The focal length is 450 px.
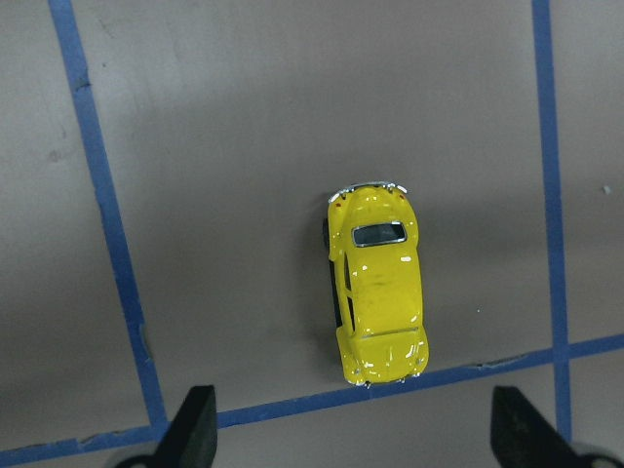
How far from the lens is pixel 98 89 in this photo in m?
0.224

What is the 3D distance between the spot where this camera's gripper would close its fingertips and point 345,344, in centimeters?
8.1

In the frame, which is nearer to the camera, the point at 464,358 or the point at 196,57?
the point at 196,57

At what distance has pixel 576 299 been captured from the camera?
0.883 feet

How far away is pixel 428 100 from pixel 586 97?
0.295 ft

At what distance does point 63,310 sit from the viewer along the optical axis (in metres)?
0.241

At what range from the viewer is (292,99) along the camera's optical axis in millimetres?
234

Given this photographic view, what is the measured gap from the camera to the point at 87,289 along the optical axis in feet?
0.789

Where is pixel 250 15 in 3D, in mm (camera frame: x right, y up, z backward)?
(-32, 110, -225)

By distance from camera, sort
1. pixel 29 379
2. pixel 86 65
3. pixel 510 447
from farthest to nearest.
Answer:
1. pixel 29 379
2. pixel 86 65
3. pixel 510 447

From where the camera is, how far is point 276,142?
23.7 cm

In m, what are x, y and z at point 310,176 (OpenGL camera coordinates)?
(-0.002, 0.031, -0.242)

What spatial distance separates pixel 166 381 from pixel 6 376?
8.5 centimetres

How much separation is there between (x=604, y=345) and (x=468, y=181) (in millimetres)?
137

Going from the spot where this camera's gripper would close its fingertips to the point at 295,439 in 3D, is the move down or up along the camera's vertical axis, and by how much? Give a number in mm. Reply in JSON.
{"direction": "down", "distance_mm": 63}

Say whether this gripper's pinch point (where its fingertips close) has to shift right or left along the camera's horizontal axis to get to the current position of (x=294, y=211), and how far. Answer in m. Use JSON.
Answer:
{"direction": "left", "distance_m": 0.023}

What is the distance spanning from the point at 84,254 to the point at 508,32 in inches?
9.92

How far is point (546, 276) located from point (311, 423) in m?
0.163

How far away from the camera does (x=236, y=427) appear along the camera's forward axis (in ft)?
0.864

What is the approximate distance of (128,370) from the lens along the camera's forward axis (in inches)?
9.87

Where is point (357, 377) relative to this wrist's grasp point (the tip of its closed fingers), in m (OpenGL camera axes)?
(0.010, -0.019, -0.082)

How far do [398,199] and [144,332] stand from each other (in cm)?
15.4

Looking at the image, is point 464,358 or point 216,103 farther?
point 464,358

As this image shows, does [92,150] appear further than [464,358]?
No

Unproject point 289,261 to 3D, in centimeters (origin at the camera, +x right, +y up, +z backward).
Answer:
(-1.4, -1.4, -24.9)

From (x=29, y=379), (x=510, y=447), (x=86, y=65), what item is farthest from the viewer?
(x=29, y=379)

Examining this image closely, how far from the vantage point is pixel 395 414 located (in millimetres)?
272
